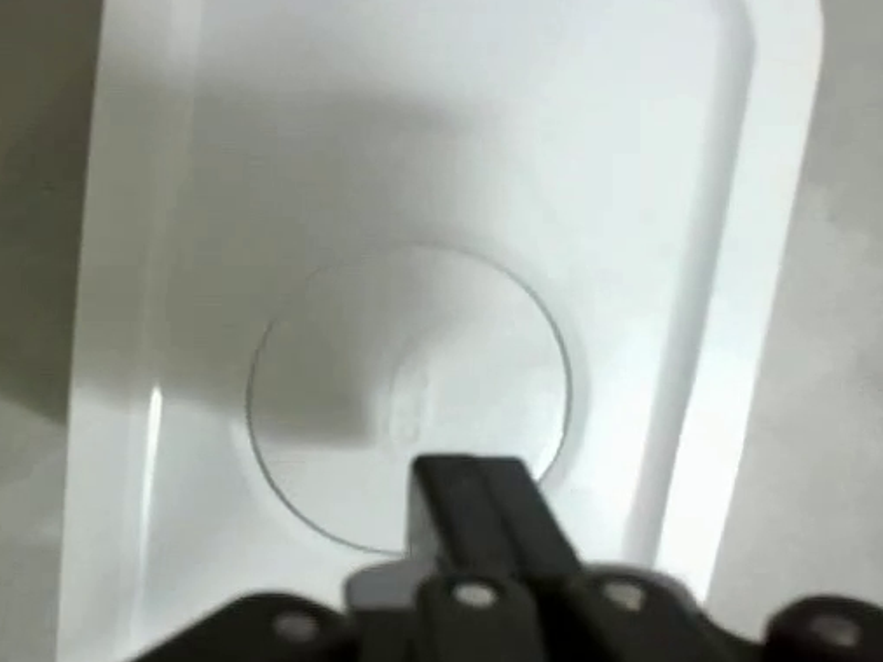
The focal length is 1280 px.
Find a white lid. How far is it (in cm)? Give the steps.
Position in the image: (459, 165)
Opposite edges: (81, 257), (769, 321)
Size in the image = √((769 - 81)² + (321 - 257)²) = 691 px
True size ≈ 10.6 cm
Depth = focal length × true size / size in the image = 1280 × 10.6 / 691 = 19.6 cm
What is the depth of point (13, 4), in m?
0.333
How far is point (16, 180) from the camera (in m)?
0.347
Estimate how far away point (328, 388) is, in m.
0.196
